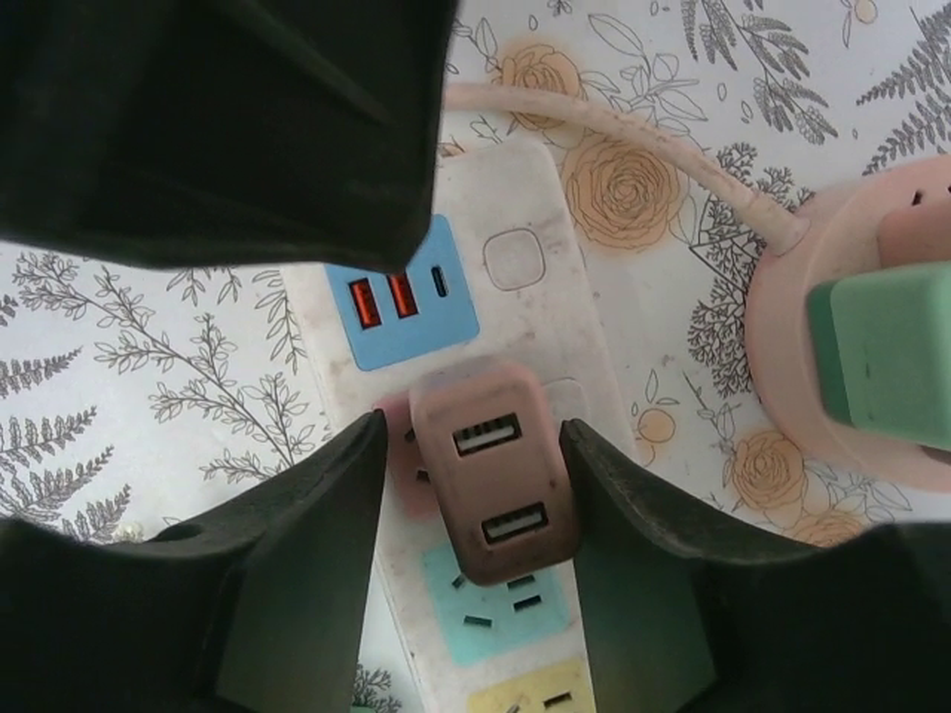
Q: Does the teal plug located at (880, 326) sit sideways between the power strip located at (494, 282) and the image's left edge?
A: no
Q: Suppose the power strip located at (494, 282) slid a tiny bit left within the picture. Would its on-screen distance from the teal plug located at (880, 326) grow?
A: yes
